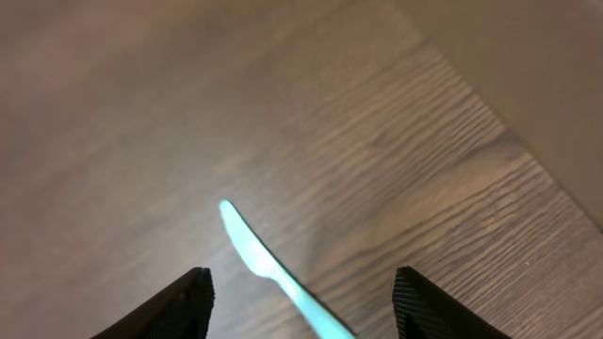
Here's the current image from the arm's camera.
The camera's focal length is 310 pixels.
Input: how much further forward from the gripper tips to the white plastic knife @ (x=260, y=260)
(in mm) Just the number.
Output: 139
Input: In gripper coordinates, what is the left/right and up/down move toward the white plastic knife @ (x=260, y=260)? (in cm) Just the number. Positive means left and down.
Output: (+3.4, +11.4)
